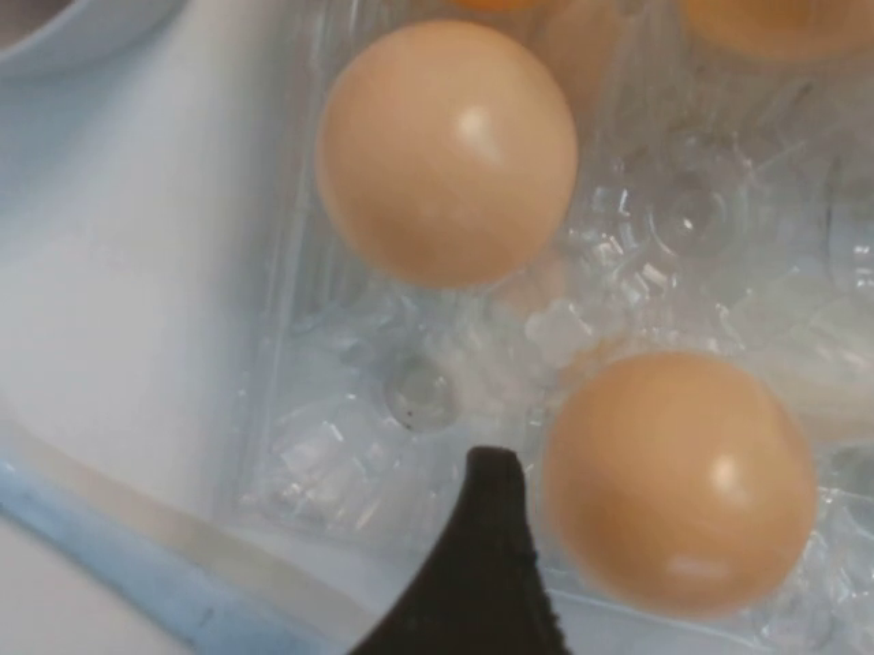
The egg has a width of 45 mm.
